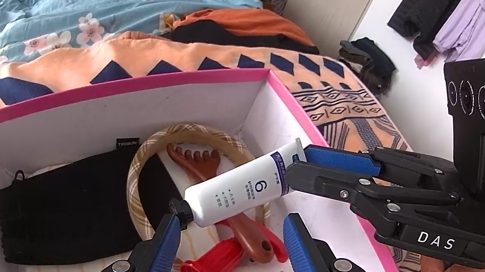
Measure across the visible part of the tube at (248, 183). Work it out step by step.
Physical size ≈ 2.7 cm
Opposite edges: (240, 166), (258, 205)
Apparent size = sqrt((258 - 240)^2 + (205 - 166)^2) = 43 px
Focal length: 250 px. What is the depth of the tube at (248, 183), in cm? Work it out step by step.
Distance = focal length * physical size / apparent size = 250 * 2.7 / 43 = 15.7 cm
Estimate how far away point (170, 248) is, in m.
0.099
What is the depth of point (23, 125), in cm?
14.7
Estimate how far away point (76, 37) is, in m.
0.473
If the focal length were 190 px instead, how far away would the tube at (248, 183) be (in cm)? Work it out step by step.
Distance = focal length * physical size / apparent size = 190 * 2.7 / 43 = 11.9 cm
